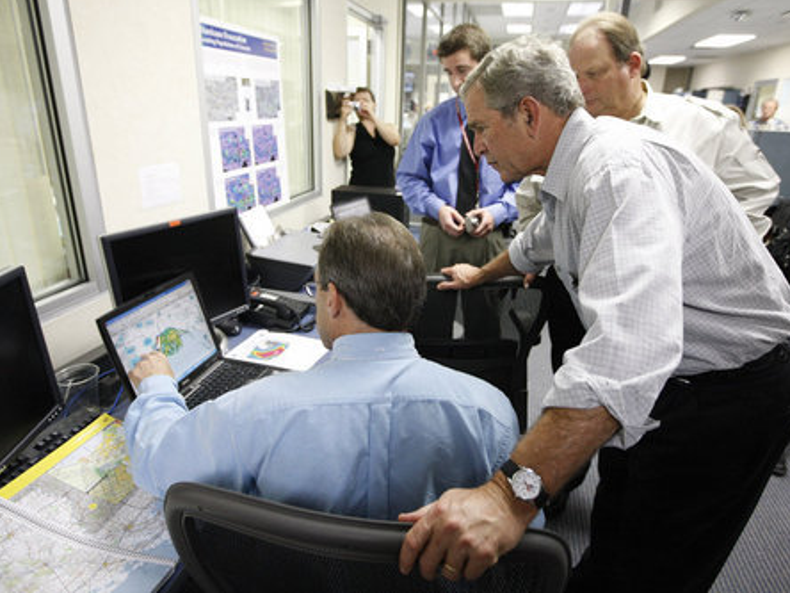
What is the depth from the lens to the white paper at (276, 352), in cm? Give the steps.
Edges: (235, 344), (324, 355)
Actual size parallel to the image plane ~ 28.3 cm
Size in pixels = sqrt((324 - 235)**2 + (355 - 344)**2) = 90 px
Focal length ~ 460 px
Depth = focal length * actual size / size in pixels = 460 * 28.3 / 90 = 144.6 cm
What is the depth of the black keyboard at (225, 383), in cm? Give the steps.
Edges: (187, 406), (274, 368)
Actual size parallel to the image plane ~ 26.9 cm
Size in pixels = sqrt((274 - 187)**2 + (406 - 368)**2) = 95 px
Depth = focal length * actual size / size in pixels = 460 * 26.9 / 95 = 130.3 cm
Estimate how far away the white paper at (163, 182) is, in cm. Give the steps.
Edges: (160, 164), (160, 206)
Actual size parallel to the image plane ~ 14.9 cm
Size in pixels = 206 - 164 = 42 px
Depth = focal length * actual size / size in pixels = 460 * 14.9 / 42 = 163.2 cm
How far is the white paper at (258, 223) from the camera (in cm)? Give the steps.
Edges: (249, 208), (267, 245)
Actual size parallel to the image plane ~ 18.0 cm
Size in pixels = sqrt((267 - 249)**2 + (245 - 208)**2) = 41 px
Depth = focal length * actual size / size in pixels = 460 * 18.0 / 41 = 202.0 cm
